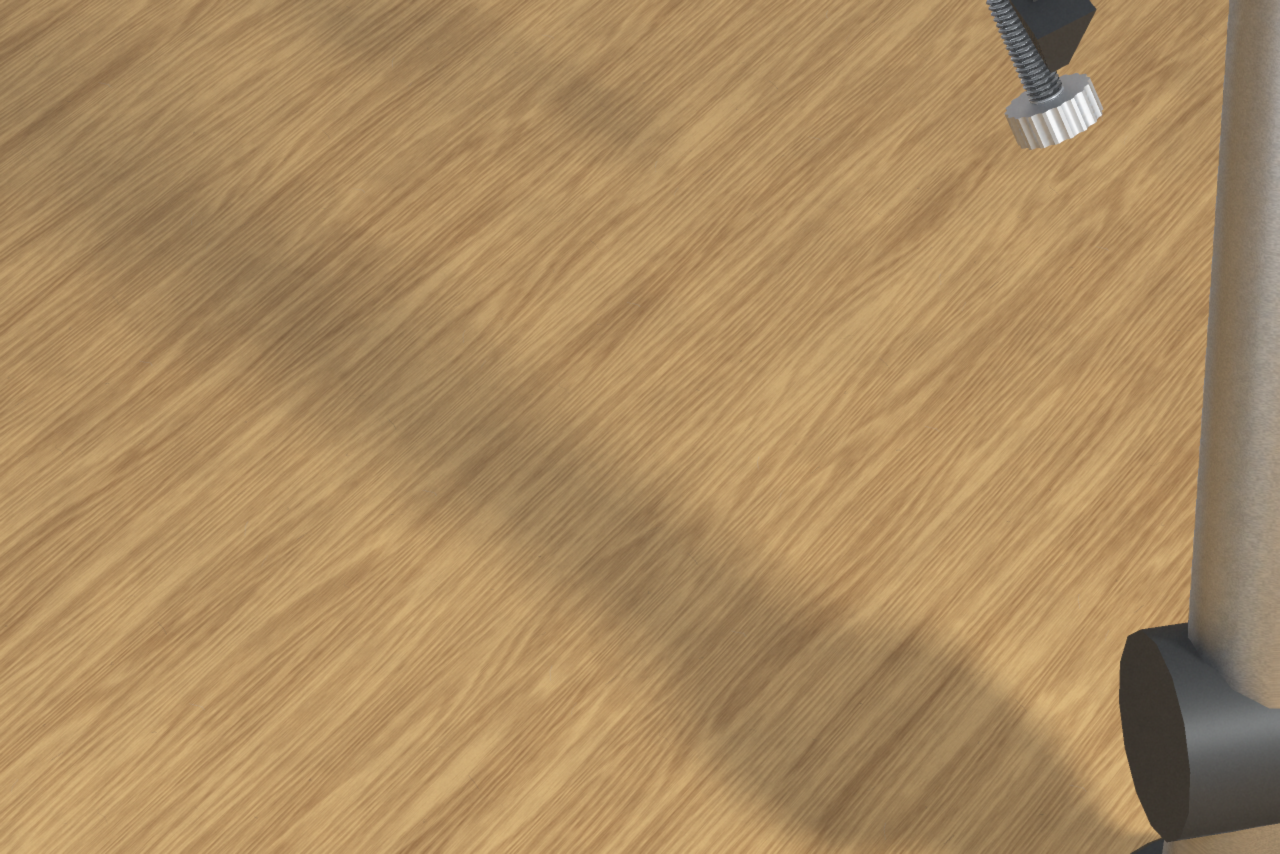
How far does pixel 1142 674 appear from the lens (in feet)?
5.230

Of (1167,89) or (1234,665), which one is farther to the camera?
(1167,89)

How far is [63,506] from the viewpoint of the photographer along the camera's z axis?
195.8 centimetres

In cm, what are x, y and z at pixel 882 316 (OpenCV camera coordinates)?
(14.1, -6.4, 208.9)

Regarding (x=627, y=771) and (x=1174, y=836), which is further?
(x=627, y=771)

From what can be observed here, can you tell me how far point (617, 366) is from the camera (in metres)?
2.053

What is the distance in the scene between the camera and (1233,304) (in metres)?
1.462

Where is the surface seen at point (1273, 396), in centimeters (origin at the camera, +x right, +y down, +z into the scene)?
(26.0, -1.3, 147.0)

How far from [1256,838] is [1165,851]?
63mm

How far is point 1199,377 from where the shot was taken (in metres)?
2.048

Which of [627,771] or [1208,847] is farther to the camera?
[627,771]

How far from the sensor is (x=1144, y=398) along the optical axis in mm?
2033

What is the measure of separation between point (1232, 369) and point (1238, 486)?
5.5cm

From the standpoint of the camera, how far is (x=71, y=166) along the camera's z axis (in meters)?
2.200

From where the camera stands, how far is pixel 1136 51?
7.547 ft

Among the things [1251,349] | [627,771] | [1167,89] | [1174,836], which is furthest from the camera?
[1167,89]

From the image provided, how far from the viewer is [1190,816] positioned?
5.108 ft

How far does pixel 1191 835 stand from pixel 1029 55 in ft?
1.533

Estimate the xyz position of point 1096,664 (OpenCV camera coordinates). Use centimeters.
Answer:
(23.8, 12.4, 186.7)

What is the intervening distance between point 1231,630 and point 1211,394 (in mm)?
110

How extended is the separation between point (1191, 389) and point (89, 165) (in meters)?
0.686

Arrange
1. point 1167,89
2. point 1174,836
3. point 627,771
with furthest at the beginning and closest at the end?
point 1167,89 > point 627,771 > point 1174,836

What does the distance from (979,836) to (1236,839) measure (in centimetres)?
20.0
